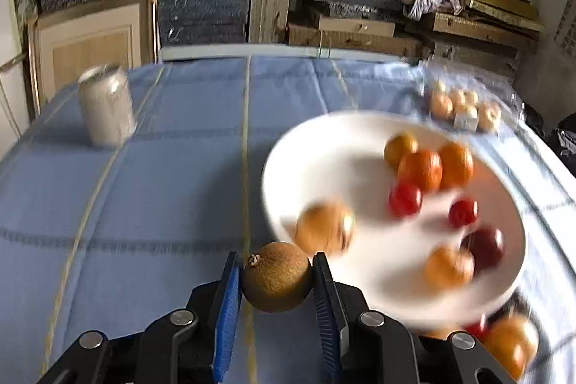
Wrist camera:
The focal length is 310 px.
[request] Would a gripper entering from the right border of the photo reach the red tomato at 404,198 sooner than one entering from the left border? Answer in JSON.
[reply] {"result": "yes"}
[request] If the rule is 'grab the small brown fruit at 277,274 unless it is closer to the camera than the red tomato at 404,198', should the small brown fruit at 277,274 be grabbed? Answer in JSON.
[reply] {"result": "no"}
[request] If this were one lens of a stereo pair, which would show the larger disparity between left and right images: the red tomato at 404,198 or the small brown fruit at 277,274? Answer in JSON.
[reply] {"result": "the small brown fruit"}
